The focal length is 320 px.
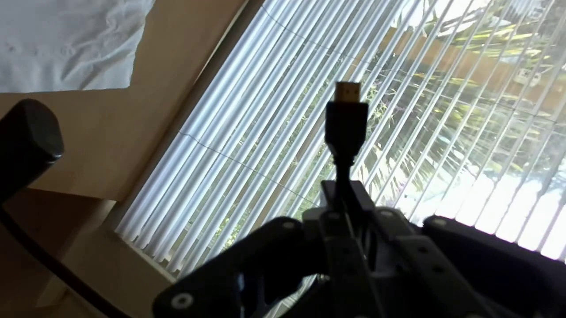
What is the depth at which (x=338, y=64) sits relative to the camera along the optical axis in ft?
1.64

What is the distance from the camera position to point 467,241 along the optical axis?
10.9 cm

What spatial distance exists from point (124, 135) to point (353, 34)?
1.203 ft

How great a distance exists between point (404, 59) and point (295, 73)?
166mm

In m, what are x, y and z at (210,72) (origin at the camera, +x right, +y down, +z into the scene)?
(-0.119, -0.141, 0.514)

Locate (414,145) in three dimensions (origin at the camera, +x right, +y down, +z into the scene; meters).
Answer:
(0.187, -0.023, 0.470)

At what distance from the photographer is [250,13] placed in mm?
520

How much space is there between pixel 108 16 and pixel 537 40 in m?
0.55

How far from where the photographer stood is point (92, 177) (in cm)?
41.9

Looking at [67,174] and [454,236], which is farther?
[67,174]

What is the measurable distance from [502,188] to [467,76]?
0.17 meters

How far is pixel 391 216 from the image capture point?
0.415ft

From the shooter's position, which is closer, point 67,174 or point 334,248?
point 334,248

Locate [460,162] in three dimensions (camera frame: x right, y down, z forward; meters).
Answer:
(0.245, 0.002, 0.456)

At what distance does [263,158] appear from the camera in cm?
48.7

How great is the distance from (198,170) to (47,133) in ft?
0.98

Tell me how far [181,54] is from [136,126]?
4.63 inches

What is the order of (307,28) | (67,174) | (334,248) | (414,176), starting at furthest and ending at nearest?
(307,28) → (414,176) → (67,174) → (334,248)

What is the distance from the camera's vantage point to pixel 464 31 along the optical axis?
47.9 centimetres

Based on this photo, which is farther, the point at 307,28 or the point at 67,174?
the point at 307,28

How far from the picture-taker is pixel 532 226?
42.8 cm

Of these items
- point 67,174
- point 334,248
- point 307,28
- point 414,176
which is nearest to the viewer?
point 334,248

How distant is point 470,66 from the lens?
1.546 feet
